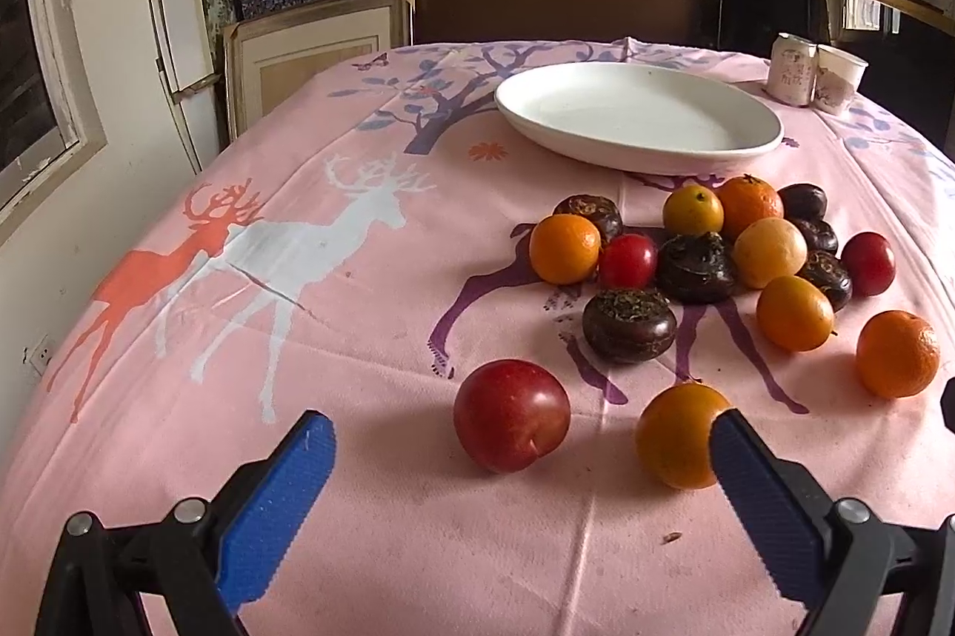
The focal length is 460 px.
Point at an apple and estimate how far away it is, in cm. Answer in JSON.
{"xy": [513, 414], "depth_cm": 14.3}
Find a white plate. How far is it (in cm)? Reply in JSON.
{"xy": [624, 116], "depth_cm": 40.5}
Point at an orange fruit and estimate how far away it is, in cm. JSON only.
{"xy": [896, 343], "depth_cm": 15.3}
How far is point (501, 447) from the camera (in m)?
0.143
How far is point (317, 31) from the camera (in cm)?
108.6
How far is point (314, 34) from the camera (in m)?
1.090
